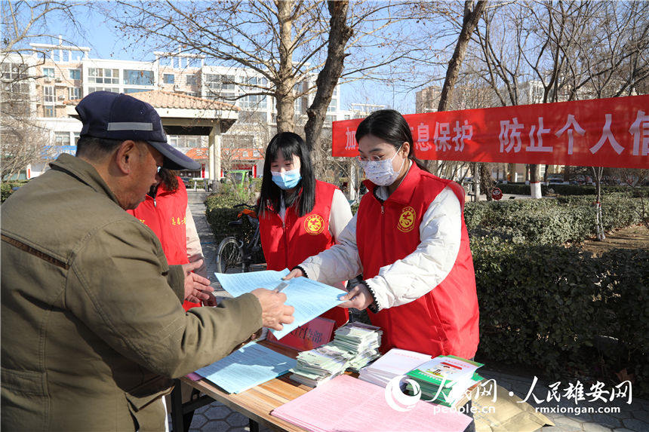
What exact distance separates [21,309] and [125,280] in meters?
0.27

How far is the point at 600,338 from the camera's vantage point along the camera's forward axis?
3736mm

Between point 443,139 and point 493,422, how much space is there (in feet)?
13.4

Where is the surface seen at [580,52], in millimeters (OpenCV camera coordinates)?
(6381, -4079, 10922)

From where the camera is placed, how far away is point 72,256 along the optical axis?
104 cm

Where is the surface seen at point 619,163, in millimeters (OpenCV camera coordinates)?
(2598, -466, 3865)

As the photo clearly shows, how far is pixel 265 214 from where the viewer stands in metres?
2.88

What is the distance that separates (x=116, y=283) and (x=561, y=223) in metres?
10.5

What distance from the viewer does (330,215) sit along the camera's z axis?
9.17 ft

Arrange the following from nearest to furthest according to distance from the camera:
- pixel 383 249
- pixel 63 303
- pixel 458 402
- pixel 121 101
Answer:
pixel 63 303
pixel 121 101
pixel 458 402
pixel 383 249

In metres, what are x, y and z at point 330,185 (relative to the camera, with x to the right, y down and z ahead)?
(0.04, -0.20, 2.89)

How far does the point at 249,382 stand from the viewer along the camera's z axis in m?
1.75

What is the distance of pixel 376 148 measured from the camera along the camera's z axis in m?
2.07

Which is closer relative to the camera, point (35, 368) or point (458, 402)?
point (35, 368)

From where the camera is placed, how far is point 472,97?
644 inches

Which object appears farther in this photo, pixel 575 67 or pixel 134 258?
pixel 575 67

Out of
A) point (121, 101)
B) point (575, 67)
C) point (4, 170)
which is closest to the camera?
point (121, 101)

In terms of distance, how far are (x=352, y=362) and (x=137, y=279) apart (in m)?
1.05

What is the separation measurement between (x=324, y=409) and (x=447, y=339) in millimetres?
628

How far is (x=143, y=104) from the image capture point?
52.2 inches

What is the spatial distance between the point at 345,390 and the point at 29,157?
2236 cm

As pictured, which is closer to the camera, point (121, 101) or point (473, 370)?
point (121, 101)

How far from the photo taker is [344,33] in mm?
6566
